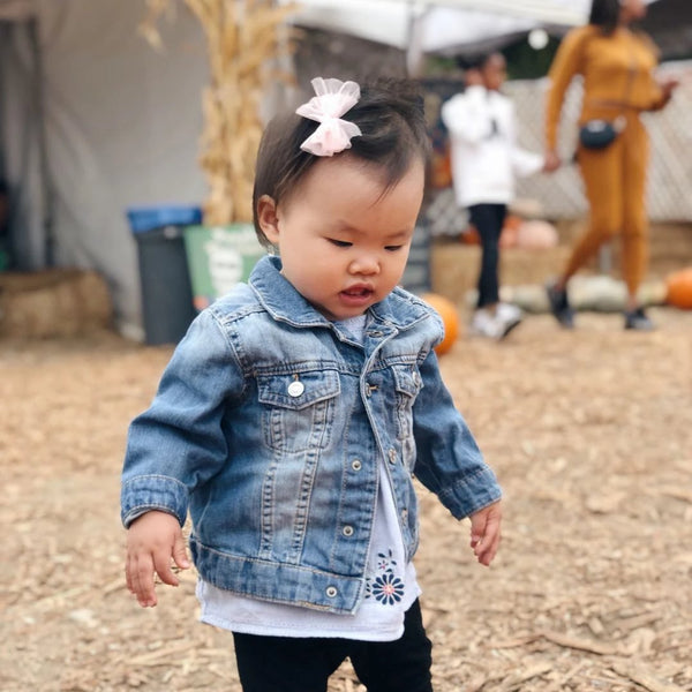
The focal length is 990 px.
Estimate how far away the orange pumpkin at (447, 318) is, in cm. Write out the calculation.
Edge pixels: (430, 292), (446, 354)
True span: about 37.1 cm
Span in the image = sqrt((446 - 430)^2 + (354 - 292)^2) = 64 px
Depth = focal length * true span / span in the image = 990 * 37.1 / 64 = 573.9 cm
